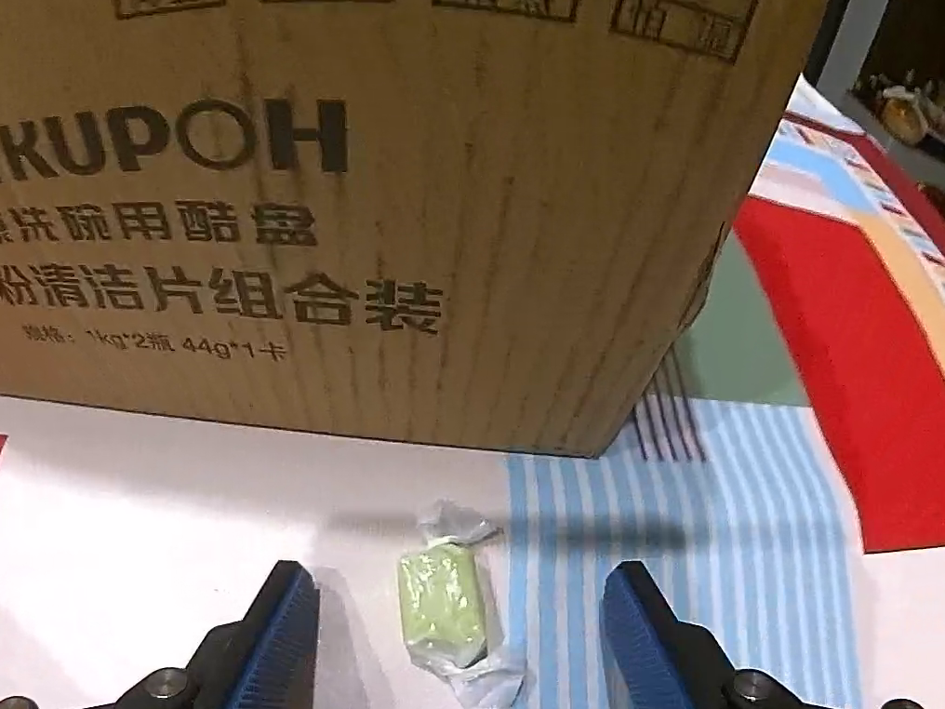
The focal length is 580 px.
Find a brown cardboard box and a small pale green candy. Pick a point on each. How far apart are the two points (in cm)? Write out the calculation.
Brown cardboard box: at (365, 104), depth ≈ 6.7 cm
Small pale green candy: at (442, 612), depth ≈ 11.5 cm
Offset in the image plane ≈ 8.3 cm
Depth offset = 11.5 − 6.7 = 4.8 cm
Distance = √(offset in the image plane² + depth offset²) = √(8.3² + 4.8²) = 9.6 cm
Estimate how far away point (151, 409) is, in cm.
14.0
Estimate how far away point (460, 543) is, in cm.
13.0
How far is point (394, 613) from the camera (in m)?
0.122
